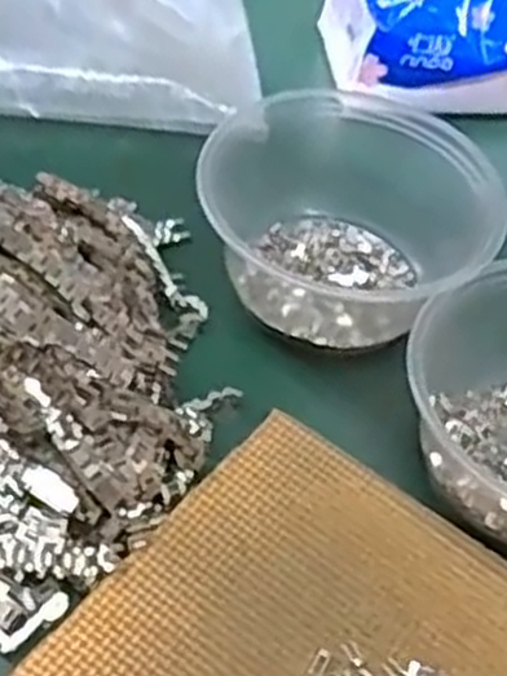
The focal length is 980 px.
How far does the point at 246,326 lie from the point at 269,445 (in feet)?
0.233

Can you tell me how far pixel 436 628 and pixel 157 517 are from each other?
118 mm

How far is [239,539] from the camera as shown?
0.387 metres

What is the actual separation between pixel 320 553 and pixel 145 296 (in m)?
0.140

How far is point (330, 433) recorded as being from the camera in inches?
17.38

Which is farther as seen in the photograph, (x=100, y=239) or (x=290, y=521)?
(x=100, y=239)

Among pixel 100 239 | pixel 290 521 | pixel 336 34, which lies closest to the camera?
pixel 290 521

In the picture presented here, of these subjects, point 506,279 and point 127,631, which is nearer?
point 127,631

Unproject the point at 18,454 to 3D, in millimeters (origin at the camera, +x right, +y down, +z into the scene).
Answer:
(-89, 44, 367)

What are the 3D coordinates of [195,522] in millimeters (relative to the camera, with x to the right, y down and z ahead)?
(-23, 75, 390)

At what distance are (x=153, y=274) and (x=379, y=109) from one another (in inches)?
7.20

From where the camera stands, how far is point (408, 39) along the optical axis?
1.835ft

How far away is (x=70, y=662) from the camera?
34.2 cm

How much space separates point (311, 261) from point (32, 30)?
21.1cm

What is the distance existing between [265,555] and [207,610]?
35 mm

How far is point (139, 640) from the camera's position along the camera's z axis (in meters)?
0.353

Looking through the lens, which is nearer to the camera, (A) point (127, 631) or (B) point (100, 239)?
(A) point (127, 631)

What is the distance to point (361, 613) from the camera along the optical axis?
14.62 inches

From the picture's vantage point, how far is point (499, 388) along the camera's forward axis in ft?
1.520

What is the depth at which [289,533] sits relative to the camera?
392 mm

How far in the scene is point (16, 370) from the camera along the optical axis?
36.8 cm

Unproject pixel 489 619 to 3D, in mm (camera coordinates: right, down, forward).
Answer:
(93, 110, 379)

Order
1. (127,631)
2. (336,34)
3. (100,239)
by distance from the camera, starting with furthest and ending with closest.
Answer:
(336,34) > (100,239) > (127,631)
